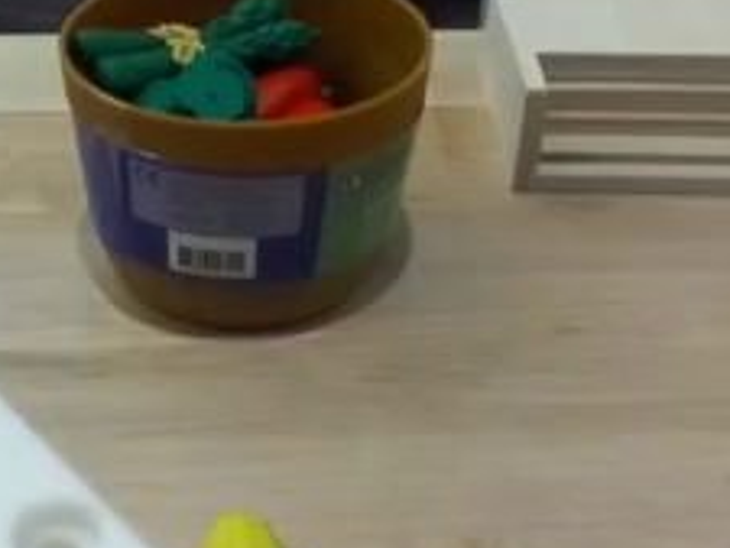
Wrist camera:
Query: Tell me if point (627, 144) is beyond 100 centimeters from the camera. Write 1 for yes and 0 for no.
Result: 0
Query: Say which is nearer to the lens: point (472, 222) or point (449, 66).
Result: Point (472, 222).
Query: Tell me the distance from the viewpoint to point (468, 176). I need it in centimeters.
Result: Around 55.6 centimeters.
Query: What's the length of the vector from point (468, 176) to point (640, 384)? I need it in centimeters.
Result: Around 14.8 centimeters.
